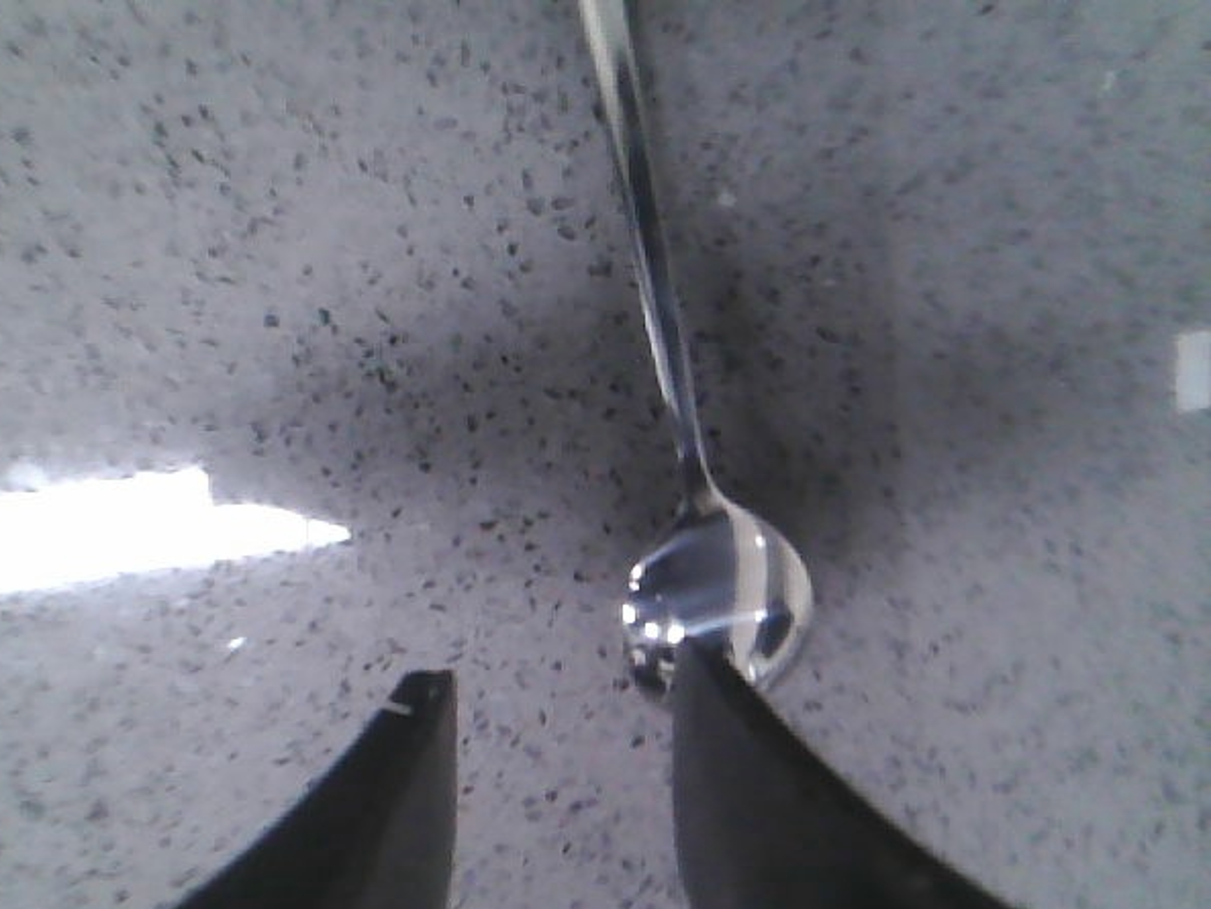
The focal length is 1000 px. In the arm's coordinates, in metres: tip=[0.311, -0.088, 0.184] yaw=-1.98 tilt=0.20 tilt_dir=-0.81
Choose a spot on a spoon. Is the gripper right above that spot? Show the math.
Spoon: at (723, 583)
Where the gripper would land: (541, 569)
Offset right in the picture ≈ 0.034 m
Offset up in the picture ≈ -0.004 m
Picture right, in the arm's axes = (cos(yaw), sin(yaw)) = (cos(-1.98), sin(-1.98)) = (-0.398, -0.917)
Picture up, in the arm's axes = (-sin(yaw), cos(yaw)) = (0.917, -0.398)
Move = offset right · picture right + offset up · picture up = 0.034 · (-0.398, -0.917) + (-0.004) · (0.917, -0.398) = (-0.017, -0.030) m
New position = tip + move = (0.311, -0.088) + (-0.017, -0.030) = (0.294, -0.118) m
Length of the move = √((-0.017)² + (-0.030)²) = 0.034 m
Lined up (within 0.02 m)? 0.034 ≥ 0.02, so no
